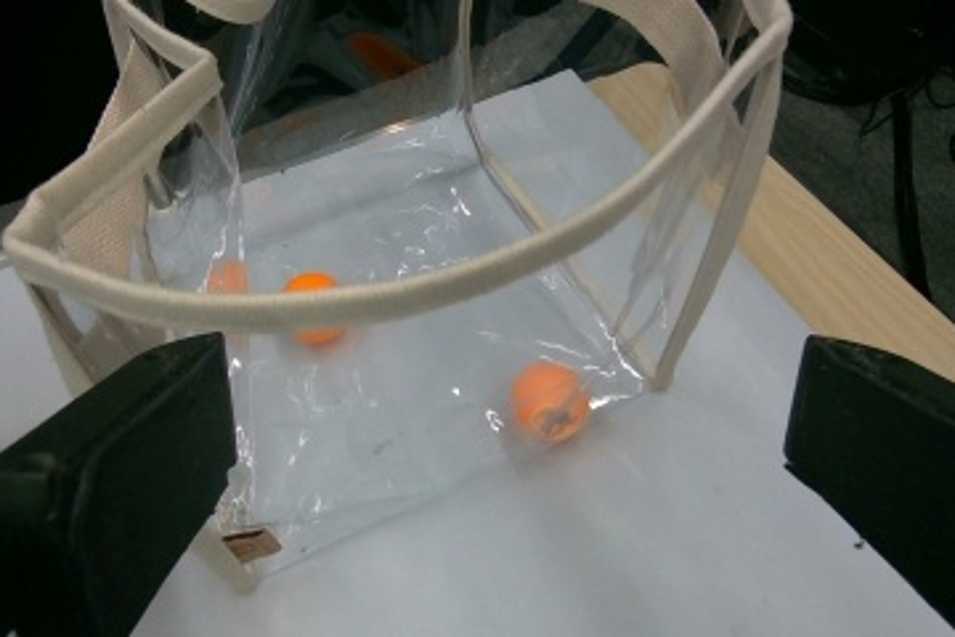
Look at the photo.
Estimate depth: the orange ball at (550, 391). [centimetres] 32.6 centimetres.
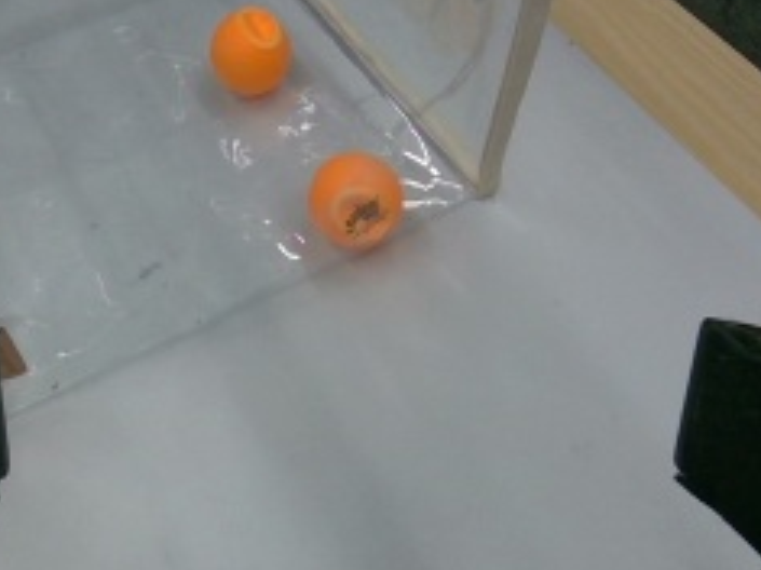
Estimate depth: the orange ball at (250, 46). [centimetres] 34.3 centimetres.
